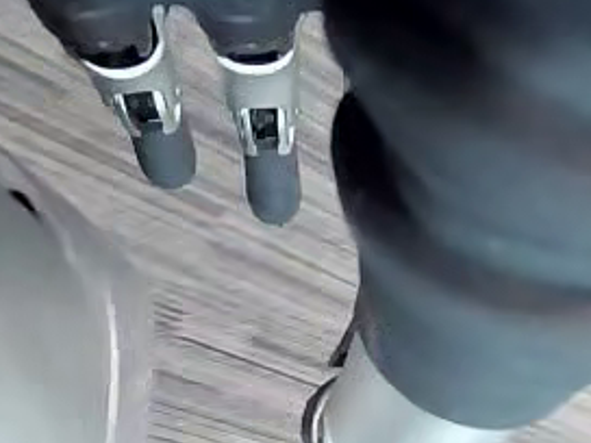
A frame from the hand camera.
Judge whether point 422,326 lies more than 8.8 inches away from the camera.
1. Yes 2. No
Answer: 2
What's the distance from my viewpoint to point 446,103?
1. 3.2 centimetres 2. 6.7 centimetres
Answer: 2
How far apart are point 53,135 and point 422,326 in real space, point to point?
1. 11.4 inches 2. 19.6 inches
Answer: 2
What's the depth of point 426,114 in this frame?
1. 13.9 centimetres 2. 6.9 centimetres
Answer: 2
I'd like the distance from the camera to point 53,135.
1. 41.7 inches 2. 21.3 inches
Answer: 2
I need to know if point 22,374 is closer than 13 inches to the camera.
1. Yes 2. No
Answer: 1
